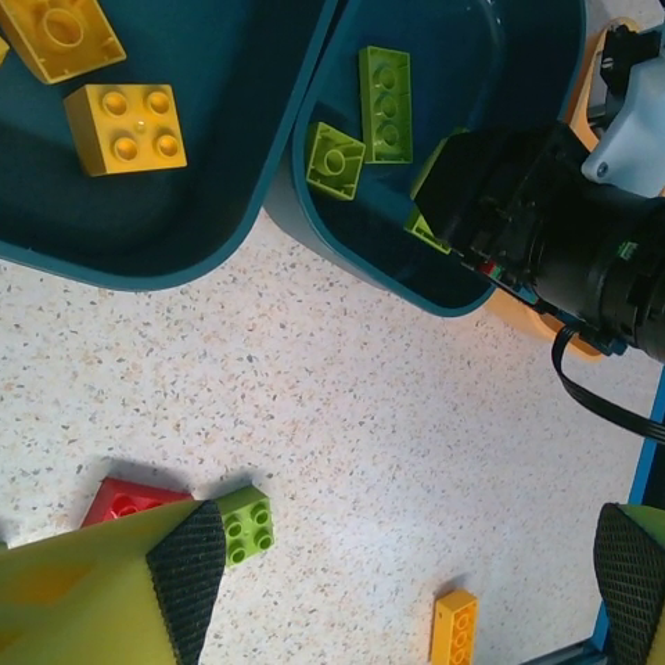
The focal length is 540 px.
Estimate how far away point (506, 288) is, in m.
0.25
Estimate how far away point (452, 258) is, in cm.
35.8
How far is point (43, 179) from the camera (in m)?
0.22
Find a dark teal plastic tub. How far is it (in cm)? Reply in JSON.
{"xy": [495, 63], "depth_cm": 38.9}
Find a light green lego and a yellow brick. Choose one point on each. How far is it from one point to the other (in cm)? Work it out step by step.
Light green lego: pixel (384, 69), depth ≈ 31.2 cm
Yellow brick: pixel (126, 125), depth ≈ 20.5 cm
Gap across the image ≈ 12.0 cm
Depth gap = 31.2 - 20.5 = 10.7 cm
Total distance = √(gap across the image² + depth gap²) = √(12.0² + 10.7²) = 16.1 cm
